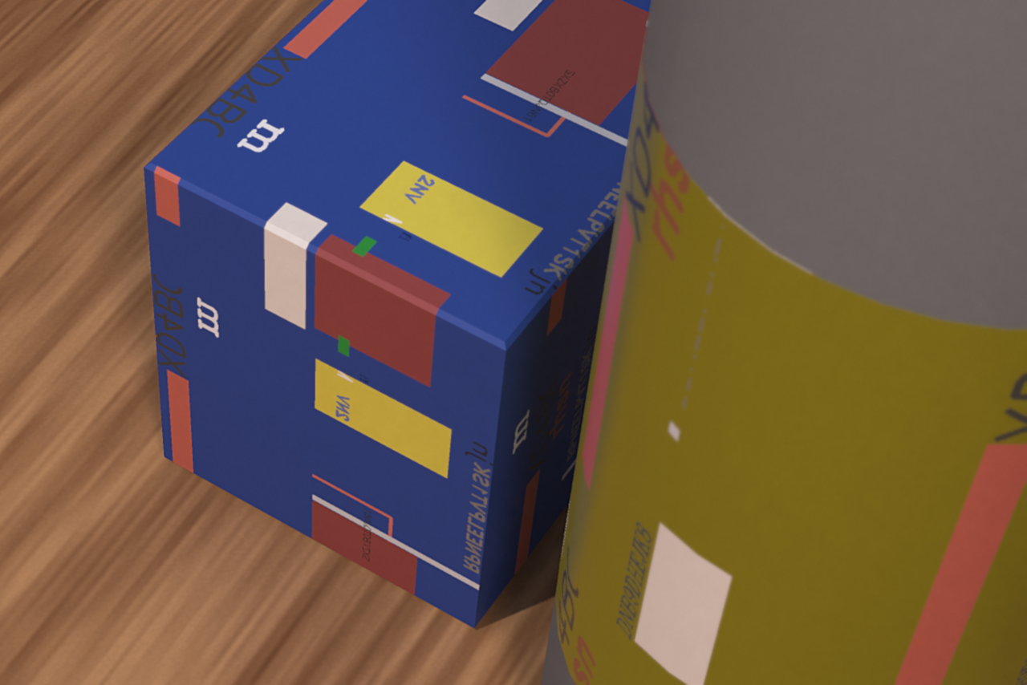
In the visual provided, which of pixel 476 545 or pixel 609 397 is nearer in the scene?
pixel 609 397

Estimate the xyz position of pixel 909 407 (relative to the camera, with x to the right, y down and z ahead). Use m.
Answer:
(0.044, 0.007, 0.239)

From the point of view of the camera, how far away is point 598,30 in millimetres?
369

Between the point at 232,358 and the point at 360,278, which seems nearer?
the point at 360,278

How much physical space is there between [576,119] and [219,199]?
60mm

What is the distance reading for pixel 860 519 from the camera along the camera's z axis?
0.255m

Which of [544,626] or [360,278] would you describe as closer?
[360,278]

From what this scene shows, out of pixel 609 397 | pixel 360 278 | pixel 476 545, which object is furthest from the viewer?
pixel 476 545

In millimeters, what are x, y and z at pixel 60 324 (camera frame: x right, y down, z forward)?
(-86, -3, 416)

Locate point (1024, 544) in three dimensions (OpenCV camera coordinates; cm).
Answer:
(6.1, 2.4, 26.0)

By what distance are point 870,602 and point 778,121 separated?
0.073 meters

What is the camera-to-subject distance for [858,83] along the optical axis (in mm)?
211

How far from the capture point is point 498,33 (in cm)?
36.7

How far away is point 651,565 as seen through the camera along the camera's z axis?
285 millimetres

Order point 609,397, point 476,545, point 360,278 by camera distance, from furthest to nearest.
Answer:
point 476,545
point 360,278
point 609,397

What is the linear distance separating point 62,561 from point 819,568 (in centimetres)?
16.4

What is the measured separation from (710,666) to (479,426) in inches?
2.57

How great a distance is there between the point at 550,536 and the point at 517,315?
0.254ft

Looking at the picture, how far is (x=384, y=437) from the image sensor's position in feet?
1.159

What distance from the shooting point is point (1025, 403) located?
0.238 metres

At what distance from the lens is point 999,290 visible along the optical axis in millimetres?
224

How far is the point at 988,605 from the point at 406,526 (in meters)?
0.125

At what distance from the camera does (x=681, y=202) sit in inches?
9.58
